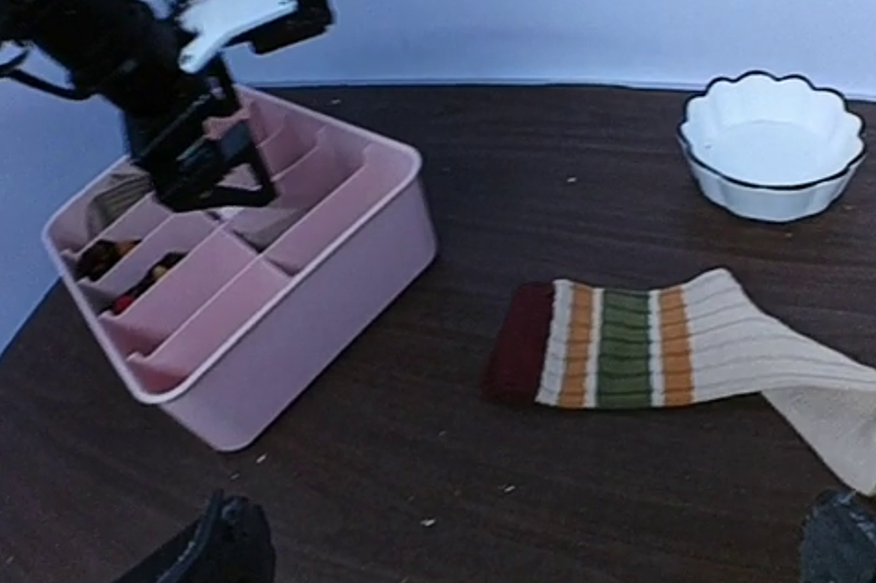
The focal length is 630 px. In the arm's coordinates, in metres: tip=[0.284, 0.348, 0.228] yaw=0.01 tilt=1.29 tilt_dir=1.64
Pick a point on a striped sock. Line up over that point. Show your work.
Striped sock: at (700, 347)
Where the gripper would land: below the picture
Error right in the picture ≈ 0.057 m
Error up in the picture ≈ 0.175 m
Picture right, in the arm's axes = (cos(yaw), sin(yaw)) = (cos(0.01), sin(0.01)) = (1.000, 0.010)
Picture up, in the arm's axes = (-sin(yaw), cos(yaw)) = (-0.010, 1.000)
Move = error right * picture right + error up * picture up = 0.057 * (1.000, 0.010) + 0.175 * (-0.010, 1.000) = (0.055, 0.176) m
Target = tip + move = (0.284, 0.348) + (0.055, 0.176) = (0.339, 0.524) m
Length of the move = sqrt(0.055^2 + 0.176^2) = 0.184 m
Lined up already (within 0.02 m)? 0.184 >= 0.02, so no
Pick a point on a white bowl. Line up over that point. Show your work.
White bowl: at (771, 143)
Where the gripper would land: below the picture
Error right in the picture ≈ 0.152 m
Error up in the picture ≈ 0.348 m
Picture right, in the arm's axes = (cos(yaw), sin(yaw)) = (cos(0.01), sin(0.01)) = (1.000, 0.010)
Picture up, in the arm's axes = (-sin(yaw), cos(yaw)) = (-0.010, 1.000)
Move = error right * picture right + error up * picture up = 0.152 * (1.000, 0.010) + 0.348 * (-0.010, 1.000) = (0.149, 0.350) m
Target = tip + move = (0.284, 0.348) + (0.149, 0.350) = (0.433, 0.698) m
Length of the move = sqrt(0.149^2 + 0.350^2) = 0.380 m
Lined up already (within 0.02 m)? 0.380 >= 0.02, so no
